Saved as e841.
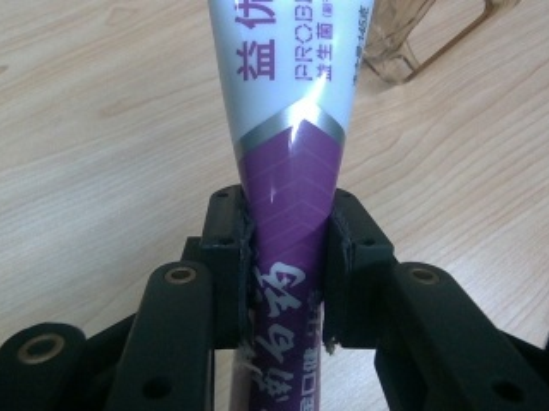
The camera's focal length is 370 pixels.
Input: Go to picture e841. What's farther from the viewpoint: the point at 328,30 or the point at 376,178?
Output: point at 376,178
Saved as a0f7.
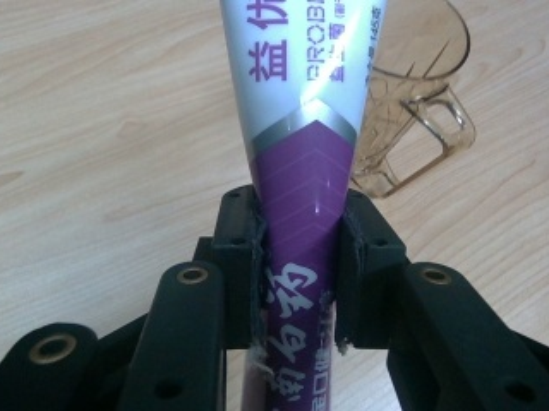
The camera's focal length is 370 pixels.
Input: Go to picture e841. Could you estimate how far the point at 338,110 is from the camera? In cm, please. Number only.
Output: 8.4
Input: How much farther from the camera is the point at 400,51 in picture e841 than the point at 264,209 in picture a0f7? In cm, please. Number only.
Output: 14.7
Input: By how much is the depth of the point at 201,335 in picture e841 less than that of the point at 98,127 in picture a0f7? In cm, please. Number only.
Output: 19.5
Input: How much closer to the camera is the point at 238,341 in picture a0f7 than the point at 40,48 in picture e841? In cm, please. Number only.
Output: 12.8
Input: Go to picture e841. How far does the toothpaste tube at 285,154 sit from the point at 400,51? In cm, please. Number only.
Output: 18.9
